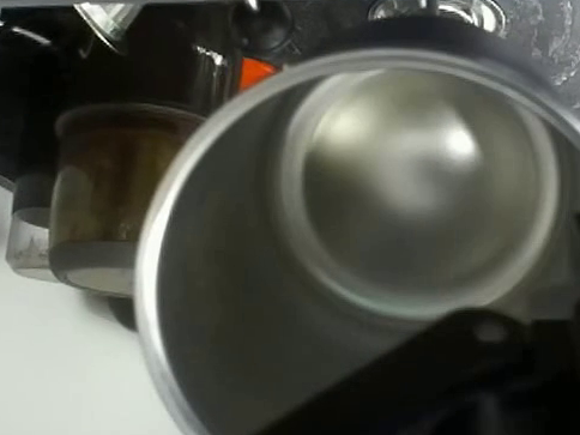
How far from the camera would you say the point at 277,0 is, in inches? It's 12.1 inches away.
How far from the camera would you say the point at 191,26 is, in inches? It's 22.2 inches away.
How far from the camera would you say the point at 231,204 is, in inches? It's 7.6 inches away.
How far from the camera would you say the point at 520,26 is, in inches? It's 24.9 inches away.
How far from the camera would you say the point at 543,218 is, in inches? It's 8.2 inches away.
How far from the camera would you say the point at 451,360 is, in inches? It's 4.4 inches away.
